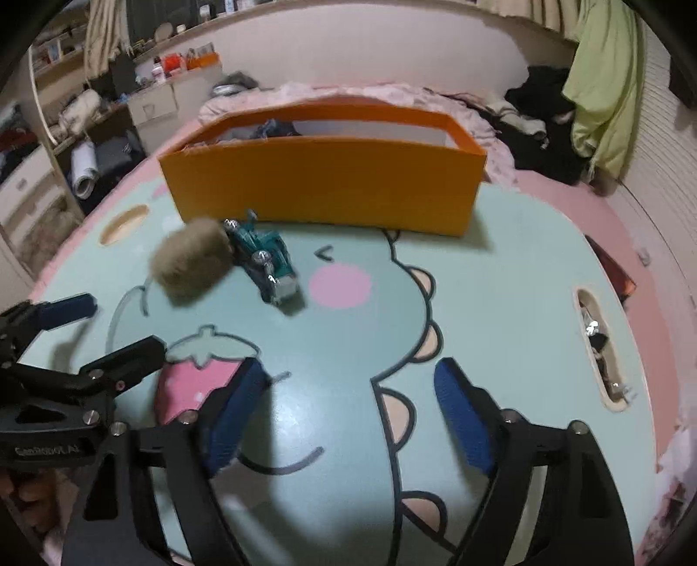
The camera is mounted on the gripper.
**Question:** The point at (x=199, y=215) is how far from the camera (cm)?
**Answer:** 19.4 cm

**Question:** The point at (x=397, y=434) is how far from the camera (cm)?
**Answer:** 10.4 cm

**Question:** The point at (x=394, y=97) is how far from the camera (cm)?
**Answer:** 43.8 cm

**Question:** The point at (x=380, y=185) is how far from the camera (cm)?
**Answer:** 15.9 cm

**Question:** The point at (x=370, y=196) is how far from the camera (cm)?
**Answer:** 16.7 cm

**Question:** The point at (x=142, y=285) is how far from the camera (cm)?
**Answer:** 16.2 cm

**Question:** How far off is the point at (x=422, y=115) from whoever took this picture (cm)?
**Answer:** 20.8 cm

